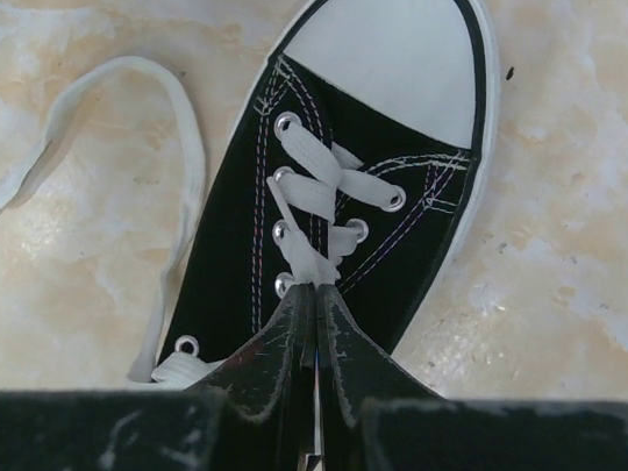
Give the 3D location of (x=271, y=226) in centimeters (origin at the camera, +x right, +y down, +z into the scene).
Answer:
(-1.4, -0.3, 16.3)

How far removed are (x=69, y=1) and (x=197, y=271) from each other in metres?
0.123

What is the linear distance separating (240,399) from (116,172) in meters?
0.158

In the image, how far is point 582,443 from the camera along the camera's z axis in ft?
0.103

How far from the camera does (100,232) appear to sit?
207 mm

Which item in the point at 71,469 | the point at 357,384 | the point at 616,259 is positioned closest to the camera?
the point at 71,469

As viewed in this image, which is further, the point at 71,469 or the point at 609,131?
the point at 609,131

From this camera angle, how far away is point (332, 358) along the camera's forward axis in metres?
0.091

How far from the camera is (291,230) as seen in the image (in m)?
0.156

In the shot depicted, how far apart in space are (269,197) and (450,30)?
7.7 centimetres

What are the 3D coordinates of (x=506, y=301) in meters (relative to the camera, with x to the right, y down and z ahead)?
(0.076, 0.026, 0.197)

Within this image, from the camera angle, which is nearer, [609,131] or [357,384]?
[357,384]

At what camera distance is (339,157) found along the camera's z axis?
158 mm

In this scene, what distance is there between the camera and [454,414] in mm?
33

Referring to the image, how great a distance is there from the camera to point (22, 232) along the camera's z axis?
209 mm

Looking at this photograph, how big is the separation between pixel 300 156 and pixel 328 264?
34 mm

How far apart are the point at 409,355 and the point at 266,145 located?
0.101 meters

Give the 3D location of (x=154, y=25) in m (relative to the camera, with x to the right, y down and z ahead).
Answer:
(-0.063, -0.083, 0.198)

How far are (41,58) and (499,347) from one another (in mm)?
217

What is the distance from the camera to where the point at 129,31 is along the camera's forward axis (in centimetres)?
19.9

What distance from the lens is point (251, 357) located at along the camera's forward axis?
9.1 cm

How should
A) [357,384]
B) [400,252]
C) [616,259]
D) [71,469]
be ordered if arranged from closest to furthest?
[71,469] < [357,384] < [400,252] < [616,259]

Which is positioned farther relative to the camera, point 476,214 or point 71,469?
point 476,214
